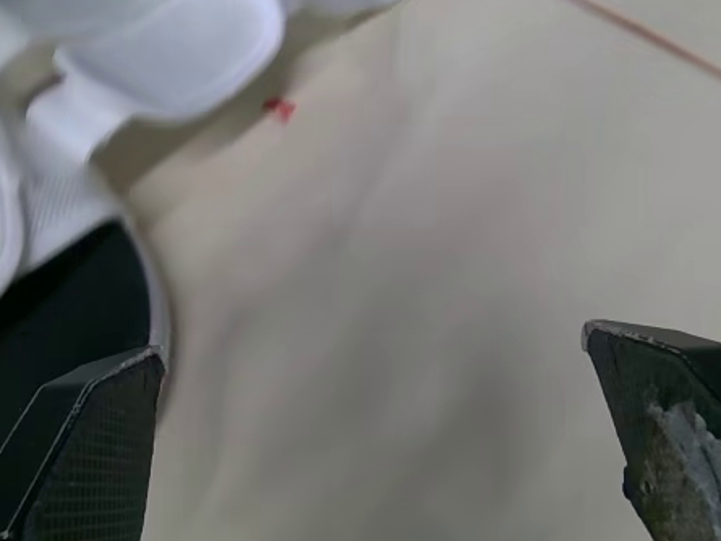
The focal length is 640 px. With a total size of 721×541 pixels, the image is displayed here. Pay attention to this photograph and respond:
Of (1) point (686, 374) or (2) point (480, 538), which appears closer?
(1) point (686, 374)

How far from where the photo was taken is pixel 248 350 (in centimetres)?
17.7

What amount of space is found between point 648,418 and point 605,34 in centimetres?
20.1

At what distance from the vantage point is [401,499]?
156 mm

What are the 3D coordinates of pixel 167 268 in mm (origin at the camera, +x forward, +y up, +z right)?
(188, 1, -59)

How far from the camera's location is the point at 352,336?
18.0 centimetres

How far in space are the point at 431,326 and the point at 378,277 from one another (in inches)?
0.87

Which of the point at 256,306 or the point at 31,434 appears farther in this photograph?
the point at 256,306

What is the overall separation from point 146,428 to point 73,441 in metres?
0.026

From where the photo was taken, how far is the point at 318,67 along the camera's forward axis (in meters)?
0.231

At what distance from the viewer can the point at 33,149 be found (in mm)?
177

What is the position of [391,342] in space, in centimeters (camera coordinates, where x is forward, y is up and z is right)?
(17.9, -2.1, 0.8)

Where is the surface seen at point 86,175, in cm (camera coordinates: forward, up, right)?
(18.2, 2.8, -8.1)

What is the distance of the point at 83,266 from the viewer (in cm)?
17.6

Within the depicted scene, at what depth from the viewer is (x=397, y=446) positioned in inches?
6.44

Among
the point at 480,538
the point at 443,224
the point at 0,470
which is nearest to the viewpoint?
the point at 0,470

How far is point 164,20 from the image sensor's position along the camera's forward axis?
0.703ft

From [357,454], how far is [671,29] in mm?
201

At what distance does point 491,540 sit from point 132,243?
0.424ft

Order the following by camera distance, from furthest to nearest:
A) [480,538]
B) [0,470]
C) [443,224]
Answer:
[443,224] → [480,538] → [0,470]

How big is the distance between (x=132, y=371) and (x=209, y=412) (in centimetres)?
8.6

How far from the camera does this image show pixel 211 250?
192 millimetres

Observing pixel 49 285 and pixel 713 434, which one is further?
pixel 49 285
